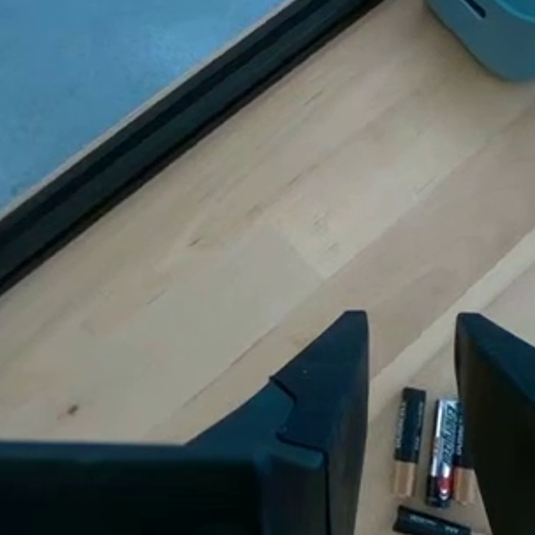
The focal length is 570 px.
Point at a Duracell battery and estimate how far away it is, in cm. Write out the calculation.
Pixel: (410, 417)
Edges: (402, 497), (413, 390)
Apparent size = sqrt((413 - 402)^2 + (497 - 390)^2) = 108 px
Actual size ≈ 4.3 cm
Distance from the camera = focal length * actual size / apparent size = 570 * 4.3 / 108 = 22.7 cm
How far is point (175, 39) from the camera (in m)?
1.299
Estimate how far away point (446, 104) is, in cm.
29.2
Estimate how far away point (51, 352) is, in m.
0.258
